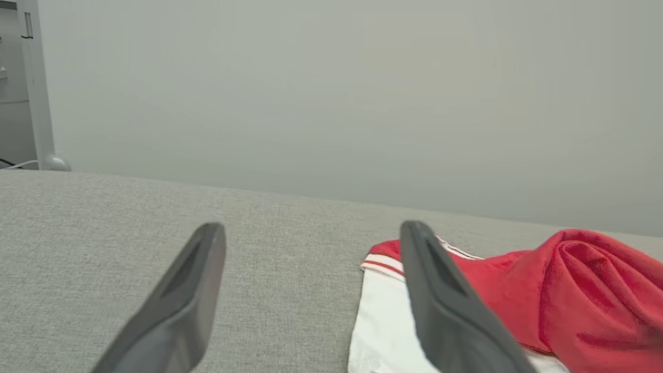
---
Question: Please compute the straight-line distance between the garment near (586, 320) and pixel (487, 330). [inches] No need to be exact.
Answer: 10 inches

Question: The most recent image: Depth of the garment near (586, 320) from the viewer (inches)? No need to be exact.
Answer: 11 inches

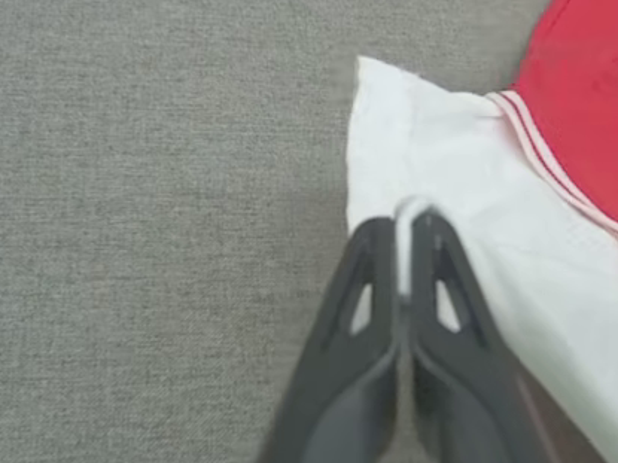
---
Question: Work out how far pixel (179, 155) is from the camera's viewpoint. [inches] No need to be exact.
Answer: 10 inches

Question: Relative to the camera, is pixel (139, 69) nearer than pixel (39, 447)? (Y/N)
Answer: N

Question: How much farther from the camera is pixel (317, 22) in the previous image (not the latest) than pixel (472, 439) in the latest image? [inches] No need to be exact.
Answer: 20 inches

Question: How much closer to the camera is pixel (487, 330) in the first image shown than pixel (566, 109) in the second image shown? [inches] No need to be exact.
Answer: 8 inches

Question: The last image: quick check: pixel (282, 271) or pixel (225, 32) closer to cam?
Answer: pixel (282, 271)

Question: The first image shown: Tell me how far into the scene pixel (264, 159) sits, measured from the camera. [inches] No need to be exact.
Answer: 27 inches

